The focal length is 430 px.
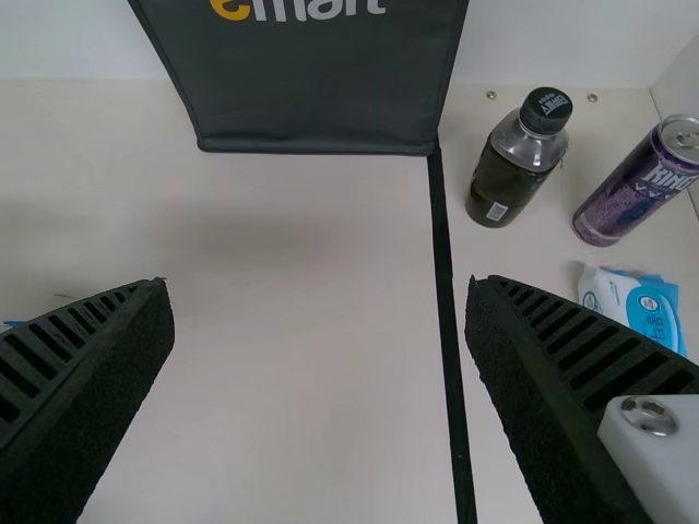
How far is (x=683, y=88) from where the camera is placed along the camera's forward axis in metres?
0.543

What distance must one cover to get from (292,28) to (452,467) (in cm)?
43.3

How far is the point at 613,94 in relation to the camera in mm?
596

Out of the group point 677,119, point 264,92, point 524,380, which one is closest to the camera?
point 524,380

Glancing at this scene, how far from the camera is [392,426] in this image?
40.9cm

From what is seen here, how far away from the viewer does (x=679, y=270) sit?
0.479 meters

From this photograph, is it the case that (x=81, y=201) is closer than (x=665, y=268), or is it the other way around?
(x=665, y=268)

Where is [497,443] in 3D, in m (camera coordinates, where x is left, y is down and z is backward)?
(-0.139, 0.172, -0.402)

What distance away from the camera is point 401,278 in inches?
18.66

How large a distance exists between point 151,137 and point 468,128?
0.417 metres

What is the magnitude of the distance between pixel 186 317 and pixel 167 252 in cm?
8.3

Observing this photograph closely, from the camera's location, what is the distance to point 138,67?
583mm

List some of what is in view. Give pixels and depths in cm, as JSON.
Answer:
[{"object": "white-and-blue packet", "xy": [634, 307], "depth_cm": 40.3}, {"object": "purple can", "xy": [639, 186], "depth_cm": 39.8}, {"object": "dark bottle", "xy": [519, 164], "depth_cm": 39.9}, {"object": "black strip", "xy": [447, 296], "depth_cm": 46.5}]

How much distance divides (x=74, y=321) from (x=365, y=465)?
361mm

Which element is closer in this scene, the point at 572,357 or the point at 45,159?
the point at 572,357

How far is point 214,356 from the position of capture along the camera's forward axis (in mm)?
437

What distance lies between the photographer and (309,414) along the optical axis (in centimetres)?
41.3

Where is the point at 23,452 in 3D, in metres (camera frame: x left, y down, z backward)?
(0.047, 0.027, -0.061)
